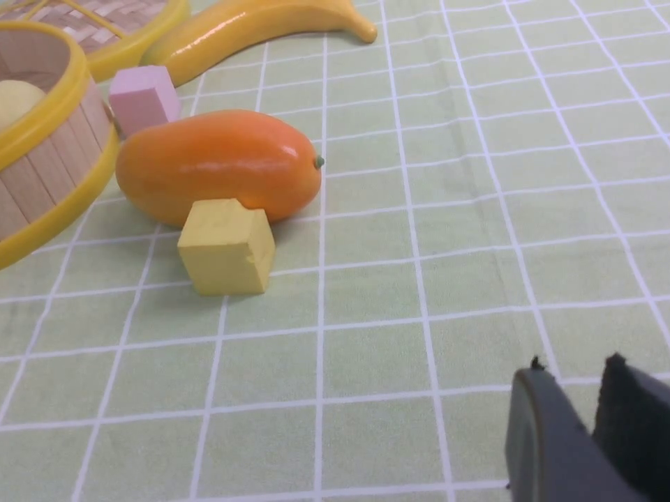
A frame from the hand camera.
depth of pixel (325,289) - 31 cm.
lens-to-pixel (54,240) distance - 37 cm.
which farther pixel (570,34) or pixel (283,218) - Pixel (570,34).
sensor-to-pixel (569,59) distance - 43 cm.
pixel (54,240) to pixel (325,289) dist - 18 cm.
